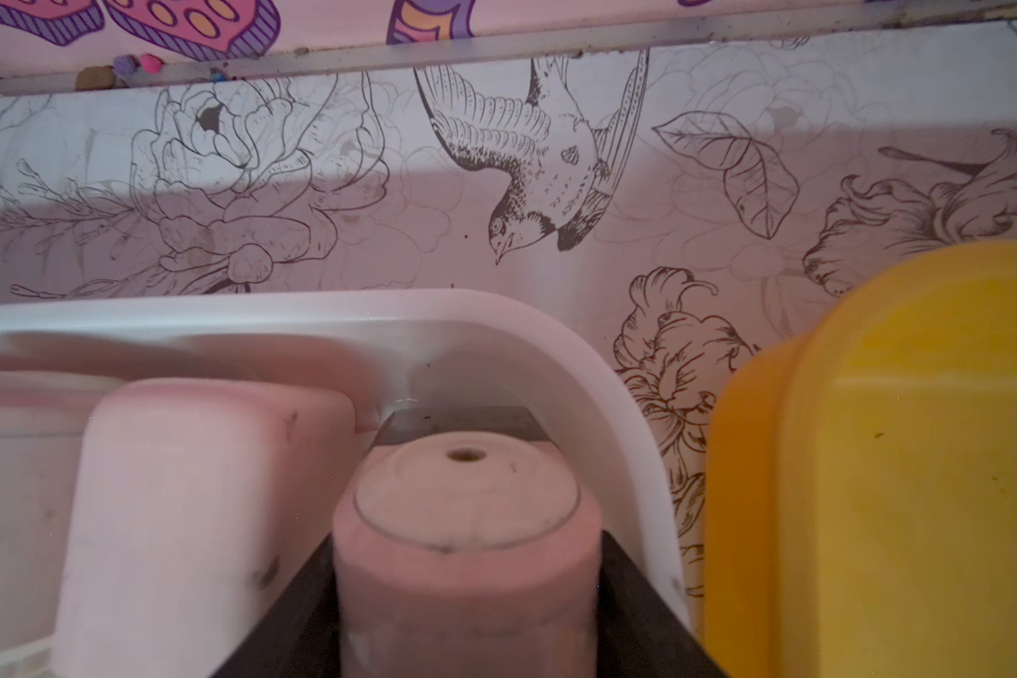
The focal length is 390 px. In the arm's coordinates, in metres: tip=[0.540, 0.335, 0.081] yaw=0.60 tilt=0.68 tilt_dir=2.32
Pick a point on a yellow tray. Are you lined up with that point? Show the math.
Yellow tray: at (868, 449)
Where the gripper would land, going straight down: (489, 506)
Error right in the image: about 0.138 m
Error up in the image: about 0.022 m
Image right, in the arm's axes = (cos(yaw), sin(yaw)) = (cos(0.60), sin(0.60)) = (0.825, 0.565)
Image up, in the arm's axes = (-sin(yaw), cos(yaw)) = (-0.565, 0.825)
Move = error right * image right + error up * image up = 0.138 * (0.825, 0.565) + 0.022 * (-0.565, 0.825) = (0.101, 0.096) m
New position = tip + move = (0.540, 0.335) + (0.101, 0.096) = (0.641, 0.431) m
Length of the move = sqrt(0.101^2 + 0.096^2) = 0.139 m
Lined up (within 0.02 m)? 0.139 >= 0.02, so no
